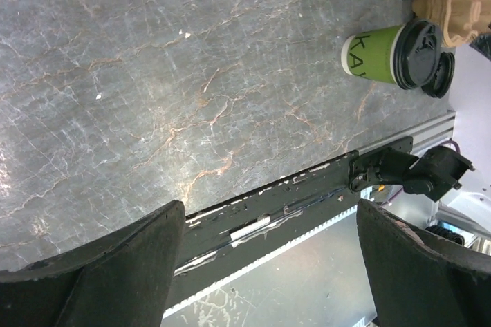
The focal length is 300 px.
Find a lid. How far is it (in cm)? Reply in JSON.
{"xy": [436, 92], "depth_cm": 63.3}
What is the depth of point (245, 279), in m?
0.470
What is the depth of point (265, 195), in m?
0.449
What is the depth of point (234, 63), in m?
0.361
